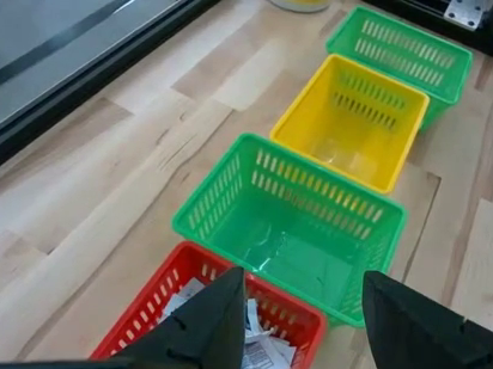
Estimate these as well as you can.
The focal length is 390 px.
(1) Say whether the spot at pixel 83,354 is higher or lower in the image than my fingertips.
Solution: In the image, the spot at pixel 83,354 appears lower than the fingertips.
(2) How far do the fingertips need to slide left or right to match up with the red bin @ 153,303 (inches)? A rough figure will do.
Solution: 4 in to the left, approximately.
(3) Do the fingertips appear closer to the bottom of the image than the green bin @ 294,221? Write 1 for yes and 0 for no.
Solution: 1.
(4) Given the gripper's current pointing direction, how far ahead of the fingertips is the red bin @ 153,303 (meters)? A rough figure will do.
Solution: About 0.12 m along the axis.
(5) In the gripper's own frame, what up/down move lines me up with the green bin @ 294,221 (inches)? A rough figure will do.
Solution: You'd move 3 in down.
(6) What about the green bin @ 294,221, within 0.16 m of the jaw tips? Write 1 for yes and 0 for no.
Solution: 0
